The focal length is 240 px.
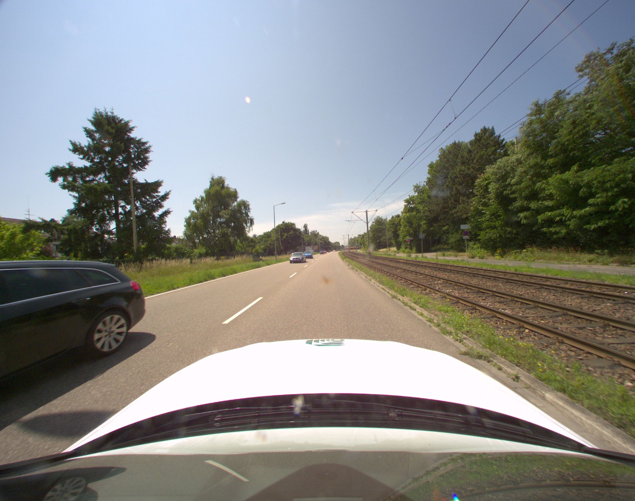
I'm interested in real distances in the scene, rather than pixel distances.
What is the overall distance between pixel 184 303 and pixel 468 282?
9.74m

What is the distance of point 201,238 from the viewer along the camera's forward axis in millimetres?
41998

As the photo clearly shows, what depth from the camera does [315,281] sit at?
1179 centimetres

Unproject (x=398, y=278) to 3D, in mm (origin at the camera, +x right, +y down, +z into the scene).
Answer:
(3738, 1445, 11597)

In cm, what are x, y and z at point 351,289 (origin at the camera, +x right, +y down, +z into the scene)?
(113, 152, 895)

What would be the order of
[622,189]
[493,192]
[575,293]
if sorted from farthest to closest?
[493,192], [622,189], [575,293]

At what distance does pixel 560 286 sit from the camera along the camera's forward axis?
735 centimetres

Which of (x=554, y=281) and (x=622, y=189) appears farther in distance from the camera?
(x=622, y=189)

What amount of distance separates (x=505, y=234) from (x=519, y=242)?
4.60 ft

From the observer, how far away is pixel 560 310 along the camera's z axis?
17.1 feet

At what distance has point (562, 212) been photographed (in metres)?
16.1

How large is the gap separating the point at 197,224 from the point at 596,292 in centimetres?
4425

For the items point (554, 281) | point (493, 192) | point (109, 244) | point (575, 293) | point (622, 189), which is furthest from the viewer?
point (109, 244)

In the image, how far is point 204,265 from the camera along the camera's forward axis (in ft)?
73.5

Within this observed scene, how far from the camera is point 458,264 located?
17283 millimetres

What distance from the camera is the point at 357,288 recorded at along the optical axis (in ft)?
31.1

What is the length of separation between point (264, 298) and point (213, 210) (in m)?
35.9

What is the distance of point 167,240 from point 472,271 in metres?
29.8

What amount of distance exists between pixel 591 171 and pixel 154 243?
36362 mm

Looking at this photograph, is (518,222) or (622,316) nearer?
(622,316)

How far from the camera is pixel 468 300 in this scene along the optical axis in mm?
6264

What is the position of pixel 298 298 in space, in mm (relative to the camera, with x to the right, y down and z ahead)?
(-751, 1550, 7539)
